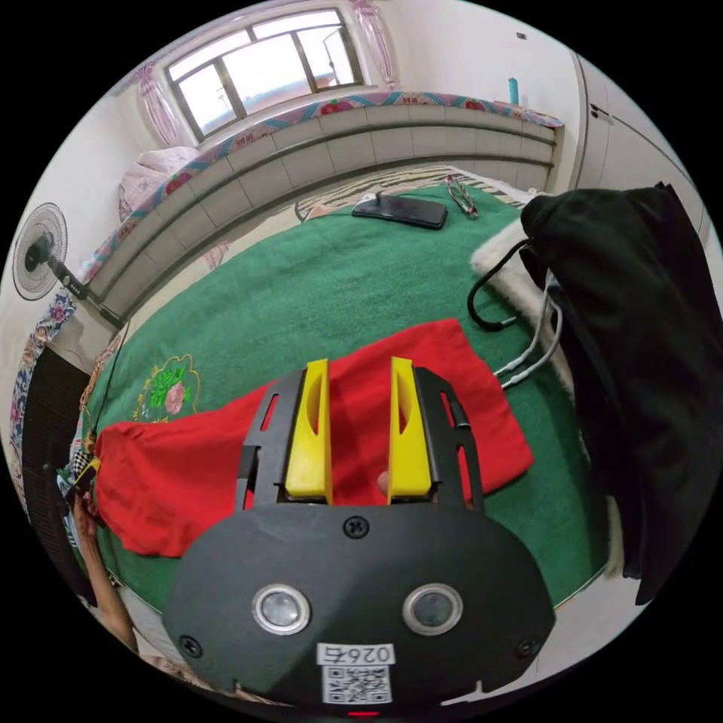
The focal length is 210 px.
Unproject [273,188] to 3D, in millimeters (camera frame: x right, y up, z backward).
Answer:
(-439, 860, -756)

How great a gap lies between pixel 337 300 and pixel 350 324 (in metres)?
0.049

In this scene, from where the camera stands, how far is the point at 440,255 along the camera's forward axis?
28.1 cm

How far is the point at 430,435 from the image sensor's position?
7.6cm

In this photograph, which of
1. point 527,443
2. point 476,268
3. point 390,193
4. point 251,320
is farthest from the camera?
point 390,193

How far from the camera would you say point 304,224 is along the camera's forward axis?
1.273ft

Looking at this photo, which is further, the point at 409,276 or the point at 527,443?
the point at 409,276

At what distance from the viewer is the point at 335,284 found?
11.54 inches

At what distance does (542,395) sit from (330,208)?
0.567 meters

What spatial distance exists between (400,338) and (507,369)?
11.9 centimetres

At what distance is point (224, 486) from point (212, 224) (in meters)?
1.212

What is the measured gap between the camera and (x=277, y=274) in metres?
0.331

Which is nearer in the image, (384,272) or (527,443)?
(527,443)

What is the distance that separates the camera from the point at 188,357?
30.1 centimetres

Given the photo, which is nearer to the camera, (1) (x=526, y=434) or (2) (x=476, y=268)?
(1) (x=526, y=434)

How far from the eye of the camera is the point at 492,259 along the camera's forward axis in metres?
0.212

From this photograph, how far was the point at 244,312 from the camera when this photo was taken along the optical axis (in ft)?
1.019

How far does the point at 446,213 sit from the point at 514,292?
24.7cm

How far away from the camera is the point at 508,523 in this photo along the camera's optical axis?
133 millimetres

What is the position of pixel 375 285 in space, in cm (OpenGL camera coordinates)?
(1.5, 11.0, -27.6)

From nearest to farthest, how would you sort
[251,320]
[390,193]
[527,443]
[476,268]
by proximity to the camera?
[527,443] < [476,268] < [251,320] < [390,193]

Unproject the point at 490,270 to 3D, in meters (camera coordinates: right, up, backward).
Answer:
(0.148, 0.112, -0.208)

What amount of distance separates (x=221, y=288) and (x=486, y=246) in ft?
1.524
